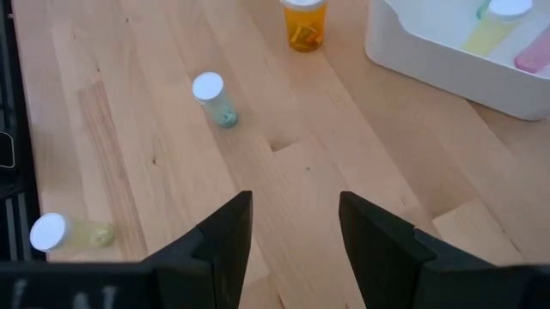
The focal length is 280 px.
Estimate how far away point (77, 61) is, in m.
0.34
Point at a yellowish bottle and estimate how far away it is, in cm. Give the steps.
Location: (60, 232)
Opposite edges: (31, 232), (113, 232)
Span in the image = 113 - 31 = 82 px
Actual span ≈ 6.4 cm
Depth = focal length · actual span / span in the image = 280 · 6.4 / 82 = 21.9 cm
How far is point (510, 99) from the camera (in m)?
0.24
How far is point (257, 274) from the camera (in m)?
0.23
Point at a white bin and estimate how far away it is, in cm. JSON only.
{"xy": [482, 77], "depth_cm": 23.2}
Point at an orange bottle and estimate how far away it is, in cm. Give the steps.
Location: (301, 33)
Opposite edges: (286, 26), (323, 26)
Span in the image = 323 - 286 = 37 px
Actual span ≈ 3.7 cm
Depth = focal length · actual span / span in the image = 280 · 3.7 / 37 = 28.0 cm
